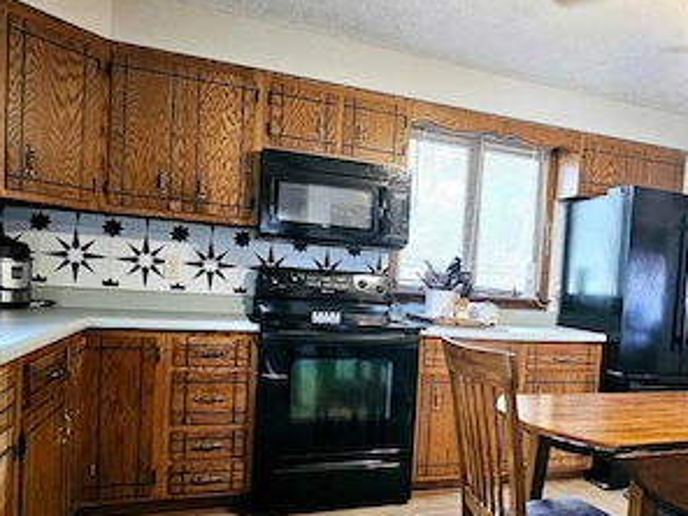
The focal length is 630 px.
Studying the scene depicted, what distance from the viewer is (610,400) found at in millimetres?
2077

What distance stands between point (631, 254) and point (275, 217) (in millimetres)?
2016

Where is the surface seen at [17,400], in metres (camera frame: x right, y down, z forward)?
(-0.93, 0.45, 2.14)

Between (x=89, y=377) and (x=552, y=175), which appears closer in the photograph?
(x=89, y=377)

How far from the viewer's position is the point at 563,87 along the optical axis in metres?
3.87

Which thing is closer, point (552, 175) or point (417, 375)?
point (417, 375)

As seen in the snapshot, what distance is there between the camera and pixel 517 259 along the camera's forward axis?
13.7ft

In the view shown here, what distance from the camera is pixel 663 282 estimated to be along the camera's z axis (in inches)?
138

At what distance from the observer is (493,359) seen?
156 cm

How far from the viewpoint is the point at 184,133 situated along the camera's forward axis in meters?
3.47

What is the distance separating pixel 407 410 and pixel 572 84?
225cm

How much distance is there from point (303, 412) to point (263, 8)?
1996 mm

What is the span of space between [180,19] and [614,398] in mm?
2768

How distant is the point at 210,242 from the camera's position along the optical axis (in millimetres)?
3744

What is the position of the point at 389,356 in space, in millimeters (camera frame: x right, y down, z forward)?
(262, 521, 3242)

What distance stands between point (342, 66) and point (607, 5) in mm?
1486

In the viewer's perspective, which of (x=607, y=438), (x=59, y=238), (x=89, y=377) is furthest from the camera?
(x=59, y=238)

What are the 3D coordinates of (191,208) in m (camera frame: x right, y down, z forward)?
(-0.70, -0.23, 3.46)

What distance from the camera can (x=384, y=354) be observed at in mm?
3239

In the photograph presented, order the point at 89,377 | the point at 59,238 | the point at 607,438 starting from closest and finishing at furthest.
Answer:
the point at 607,438, the point at 89,377, the point at 59,238

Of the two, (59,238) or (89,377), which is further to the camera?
(59,238)

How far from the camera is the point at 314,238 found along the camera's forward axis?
3464mm

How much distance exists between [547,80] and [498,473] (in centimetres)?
285
